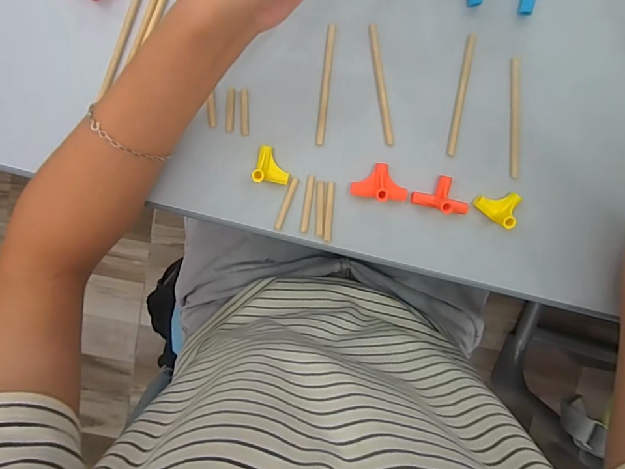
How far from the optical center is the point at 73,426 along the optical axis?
243 millimetres

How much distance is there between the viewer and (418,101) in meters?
0.310

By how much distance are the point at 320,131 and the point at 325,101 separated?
0.023 meters

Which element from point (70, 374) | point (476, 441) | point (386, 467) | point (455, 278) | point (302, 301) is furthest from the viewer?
point (302, 301)

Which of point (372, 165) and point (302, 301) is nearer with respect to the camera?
point (372, 165)

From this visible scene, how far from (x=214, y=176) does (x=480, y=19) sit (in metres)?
0.226

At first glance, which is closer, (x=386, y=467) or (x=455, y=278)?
(x=386, y=467)

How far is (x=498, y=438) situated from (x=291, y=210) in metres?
0.209

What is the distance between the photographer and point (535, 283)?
0.337 metres

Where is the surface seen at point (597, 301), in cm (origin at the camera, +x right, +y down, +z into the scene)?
(21.4, 5.0, 32.9)

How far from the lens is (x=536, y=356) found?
1033 mm

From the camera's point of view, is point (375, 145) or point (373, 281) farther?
point (373, 281)

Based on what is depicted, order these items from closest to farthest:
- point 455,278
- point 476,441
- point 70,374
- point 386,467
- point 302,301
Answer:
point 386,467
point 70,374
point 476,441
point 455,278
point 302,301

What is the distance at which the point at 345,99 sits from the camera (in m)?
0.311

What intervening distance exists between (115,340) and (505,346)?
3.200ft

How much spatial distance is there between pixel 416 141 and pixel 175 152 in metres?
0.182

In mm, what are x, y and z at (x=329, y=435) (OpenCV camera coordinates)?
(10, 122, 272)

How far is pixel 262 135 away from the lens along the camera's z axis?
1.040ft

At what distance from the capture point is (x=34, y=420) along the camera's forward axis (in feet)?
0.751

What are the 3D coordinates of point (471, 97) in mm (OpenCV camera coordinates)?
(116, -101, 308)

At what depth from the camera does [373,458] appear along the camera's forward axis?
0.256 m

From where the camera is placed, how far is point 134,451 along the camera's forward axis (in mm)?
259

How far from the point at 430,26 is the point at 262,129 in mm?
142
